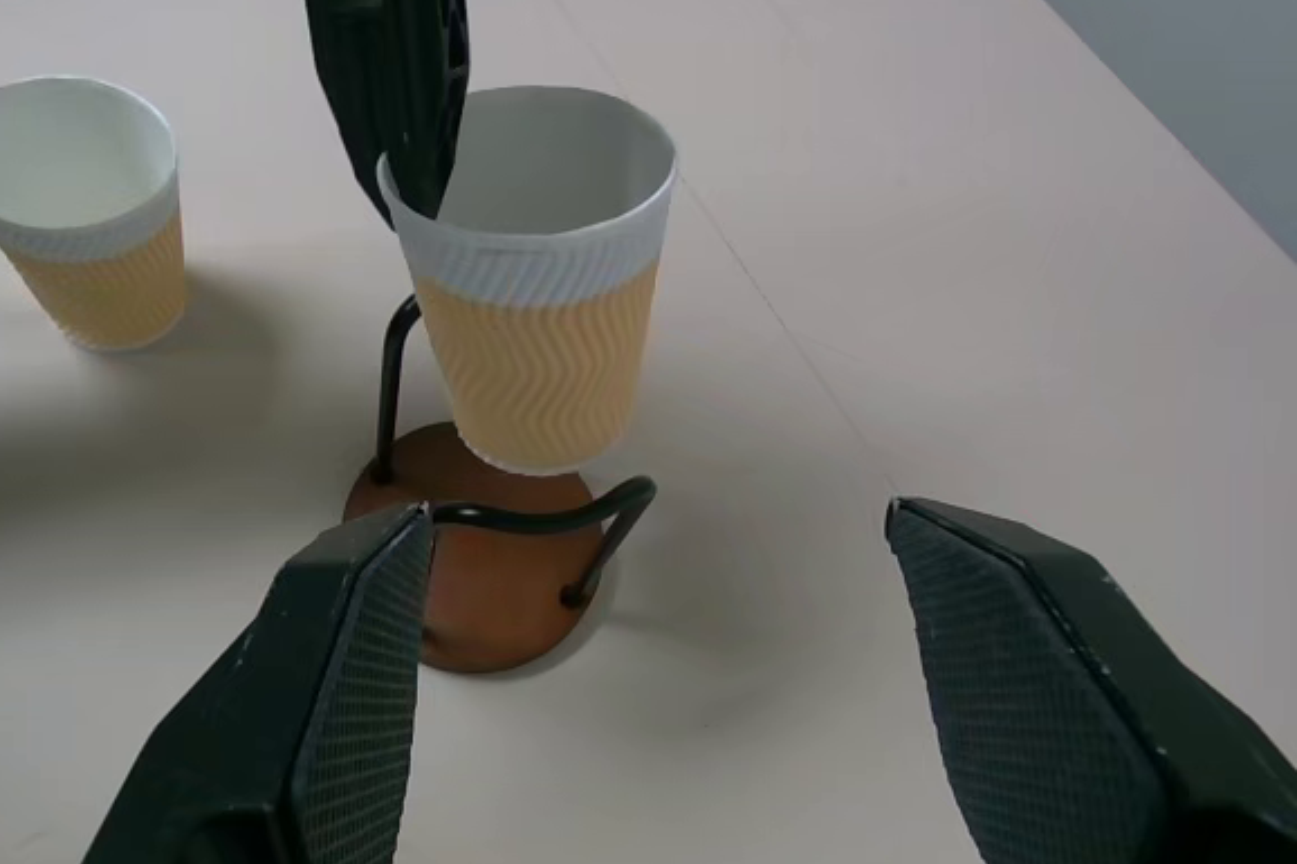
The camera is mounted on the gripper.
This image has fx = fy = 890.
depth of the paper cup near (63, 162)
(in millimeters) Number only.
326

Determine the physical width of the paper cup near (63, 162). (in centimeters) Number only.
6.8

